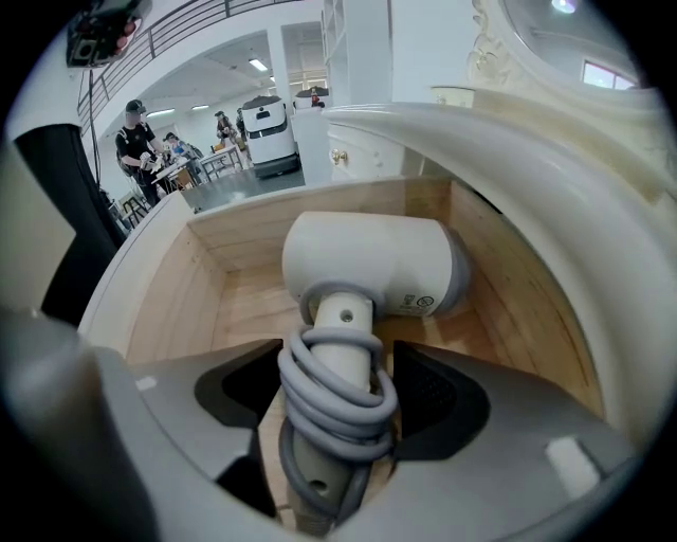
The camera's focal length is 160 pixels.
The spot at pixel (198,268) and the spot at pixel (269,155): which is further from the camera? the spot at pixel (269,155)
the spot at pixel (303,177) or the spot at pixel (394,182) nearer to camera the spot at pixel (394,182)
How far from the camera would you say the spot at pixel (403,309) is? 10.8 cm
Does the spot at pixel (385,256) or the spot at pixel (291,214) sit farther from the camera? the spot at pixel (291,214)
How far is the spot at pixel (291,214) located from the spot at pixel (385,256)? 9.0 cm
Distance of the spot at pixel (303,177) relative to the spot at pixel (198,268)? 205.9 cm
